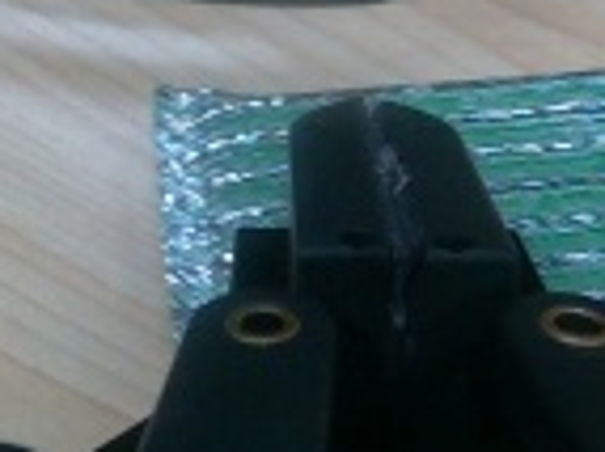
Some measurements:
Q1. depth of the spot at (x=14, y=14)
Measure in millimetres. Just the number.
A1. 165

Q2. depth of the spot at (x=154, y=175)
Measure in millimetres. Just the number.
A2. 155

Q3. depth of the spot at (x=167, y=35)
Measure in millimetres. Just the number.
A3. 166

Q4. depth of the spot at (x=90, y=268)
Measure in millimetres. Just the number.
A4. 147

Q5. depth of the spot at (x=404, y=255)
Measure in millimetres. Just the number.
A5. 81

